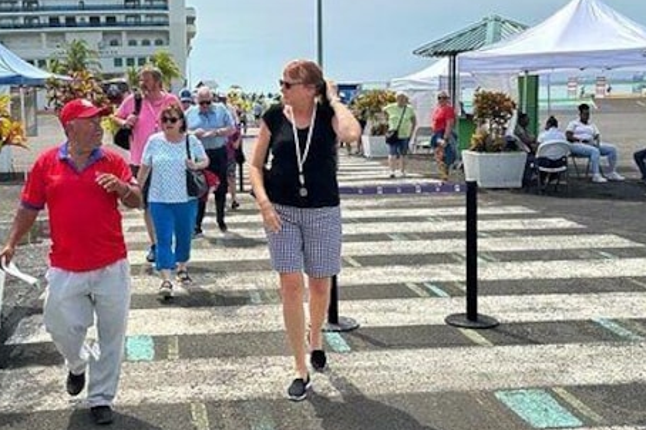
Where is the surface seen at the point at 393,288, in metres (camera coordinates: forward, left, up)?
(7.50, -0.61, -0.64)

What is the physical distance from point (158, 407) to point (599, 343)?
3.06m

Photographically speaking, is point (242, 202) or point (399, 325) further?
point (242, 202)

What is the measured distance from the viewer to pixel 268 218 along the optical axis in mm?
4665

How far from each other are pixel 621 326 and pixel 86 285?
3952 millimetres

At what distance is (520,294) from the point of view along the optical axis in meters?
7.33

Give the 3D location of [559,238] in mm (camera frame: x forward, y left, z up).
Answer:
(10047, -2719, -262)

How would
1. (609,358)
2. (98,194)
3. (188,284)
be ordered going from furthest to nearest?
(188,284) > (609,358) > (98,194)

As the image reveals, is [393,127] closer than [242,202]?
No

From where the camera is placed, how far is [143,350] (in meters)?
5.65

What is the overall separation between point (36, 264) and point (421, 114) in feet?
81.2

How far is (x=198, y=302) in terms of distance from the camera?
273 inches

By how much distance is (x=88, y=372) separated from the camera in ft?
15.0

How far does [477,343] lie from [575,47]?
9.71 m

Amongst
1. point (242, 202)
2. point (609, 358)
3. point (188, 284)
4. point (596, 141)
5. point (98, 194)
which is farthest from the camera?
point (596, 141)

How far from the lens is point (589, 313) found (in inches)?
263

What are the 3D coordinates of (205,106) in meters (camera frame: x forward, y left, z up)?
(9.19, 1.31, 1.22)

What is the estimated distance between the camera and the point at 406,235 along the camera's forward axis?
10.3 m

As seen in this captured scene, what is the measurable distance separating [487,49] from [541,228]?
246 inches

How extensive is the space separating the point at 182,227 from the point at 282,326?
1.50m

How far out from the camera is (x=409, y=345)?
5.82 metres

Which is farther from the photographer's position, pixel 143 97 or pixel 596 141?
pixel 596 141

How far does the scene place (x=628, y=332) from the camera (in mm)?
6200
